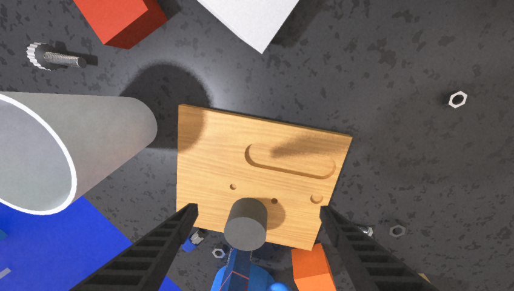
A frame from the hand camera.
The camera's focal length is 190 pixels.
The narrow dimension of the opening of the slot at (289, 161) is 0.027 m.
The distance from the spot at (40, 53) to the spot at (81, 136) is 0.133 m.
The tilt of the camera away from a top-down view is 20 degrees.
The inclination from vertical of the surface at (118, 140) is 7 degrees.
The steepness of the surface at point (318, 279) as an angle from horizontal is 0 degrees.
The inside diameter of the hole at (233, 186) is 0.008 m.
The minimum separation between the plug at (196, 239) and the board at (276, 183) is 0.010 m.
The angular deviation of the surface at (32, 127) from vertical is 7 degrees.
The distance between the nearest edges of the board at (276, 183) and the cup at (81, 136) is 0.027 m.
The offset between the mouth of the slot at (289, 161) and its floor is 0.007 m.
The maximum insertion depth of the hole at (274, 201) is 0.008 m.
